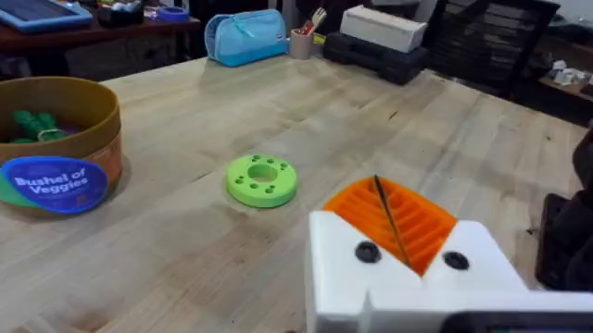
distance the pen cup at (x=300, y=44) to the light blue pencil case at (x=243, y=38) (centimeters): 17.3
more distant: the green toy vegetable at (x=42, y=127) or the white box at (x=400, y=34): white box
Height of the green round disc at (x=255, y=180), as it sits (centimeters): 2.4
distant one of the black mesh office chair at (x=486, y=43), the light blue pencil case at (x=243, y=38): black mesh office chair
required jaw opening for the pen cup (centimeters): 6.0
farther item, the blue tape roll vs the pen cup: blue tape roll
